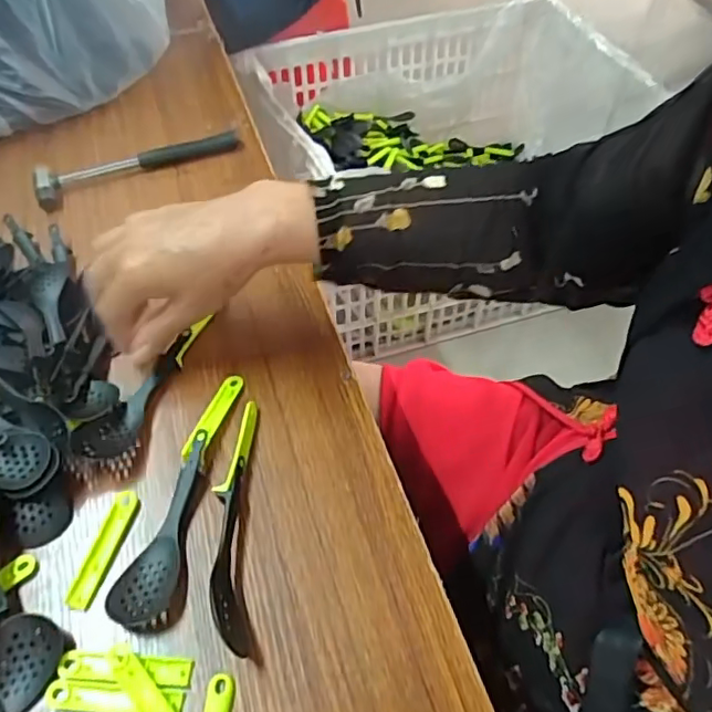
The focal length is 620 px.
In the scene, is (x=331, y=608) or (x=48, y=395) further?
(x=48, y=395)

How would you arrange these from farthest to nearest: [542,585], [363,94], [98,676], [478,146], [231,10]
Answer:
1. [478,146]
2. [363,94]
3. [231,10]
4. [542,585]
5. [98,676]

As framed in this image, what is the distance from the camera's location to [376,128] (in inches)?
55.99

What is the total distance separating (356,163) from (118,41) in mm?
711

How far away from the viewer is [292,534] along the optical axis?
41.1 cm

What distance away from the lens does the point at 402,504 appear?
418 mm

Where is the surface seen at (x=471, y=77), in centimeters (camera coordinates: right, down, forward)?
(26.7, -64.3, 144.2)

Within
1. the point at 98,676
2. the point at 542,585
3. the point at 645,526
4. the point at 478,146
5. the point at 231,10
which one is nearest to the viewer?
the point at 645,526

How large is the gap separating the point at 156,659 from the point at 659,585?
27.4 centimetres

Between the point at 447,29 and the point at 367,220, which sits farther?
the point at 447,29

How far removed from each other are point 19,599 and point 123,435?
0.399 feet

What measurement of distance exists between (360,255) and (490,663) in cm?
31.7

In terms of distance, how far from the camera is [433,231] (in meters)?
0.428

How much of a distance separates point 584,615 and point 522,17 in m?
1.431

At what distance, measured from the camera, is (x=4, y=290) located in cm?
52.4

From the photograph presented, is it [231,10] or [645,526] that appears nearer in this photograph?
[645,526]

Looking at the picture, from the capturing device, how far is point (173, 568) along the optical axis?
1.286 ft

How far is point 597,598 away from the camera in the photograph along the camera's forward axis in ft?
1.296

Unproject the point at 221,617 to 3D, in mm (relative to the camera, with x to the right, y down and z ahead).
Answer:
(-78, 153, 364)

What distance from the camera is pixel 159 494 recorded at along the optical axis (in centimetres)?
43.2

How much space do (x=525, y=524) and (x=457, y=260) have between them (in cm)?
20.1

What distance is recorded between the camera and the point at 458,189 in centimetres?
42.4

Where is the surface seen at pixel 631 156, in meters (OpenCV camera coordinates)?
(0.156, -0.113, 0.354)
